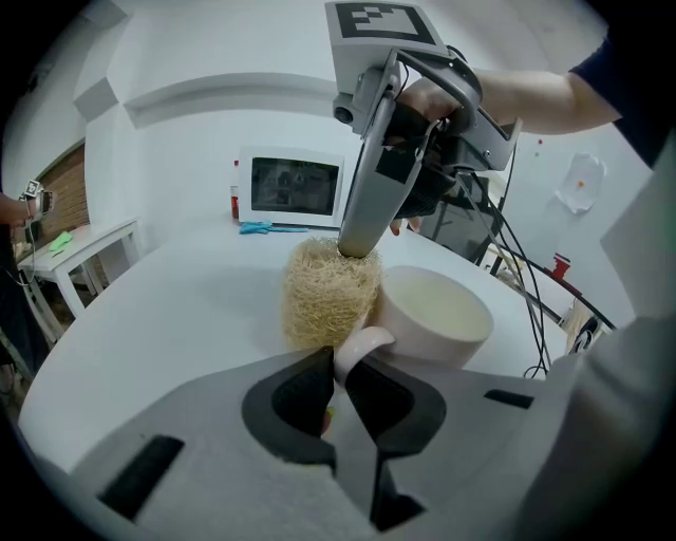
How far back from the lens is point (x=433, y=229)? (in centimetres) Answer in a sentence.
The estimated depth of point (x=433, y=229) from the camera is 84.0 cm.
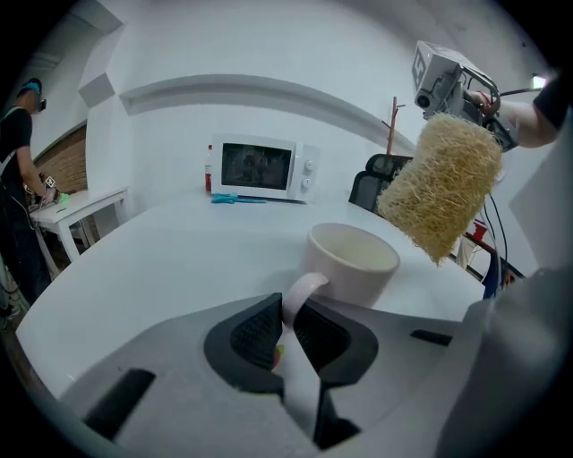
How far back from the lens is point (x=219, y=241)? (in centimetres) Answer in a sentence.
The estimated depth of point (x=219, y=241) from the camera is 24.7 cm.
